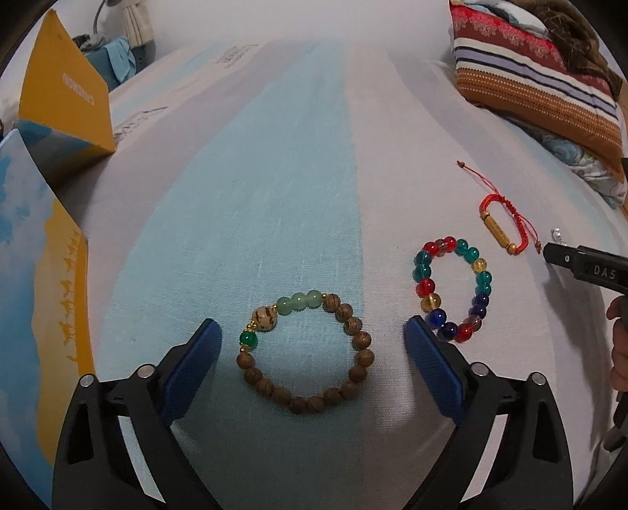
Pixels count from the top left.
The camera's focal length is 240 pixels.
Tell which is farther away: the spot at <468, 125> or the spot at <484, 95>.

the spot at <484, 95>

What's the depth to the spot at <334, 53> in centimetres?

roughly 55.8 cm

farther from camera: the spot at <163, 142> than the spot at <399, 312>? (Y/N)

Y

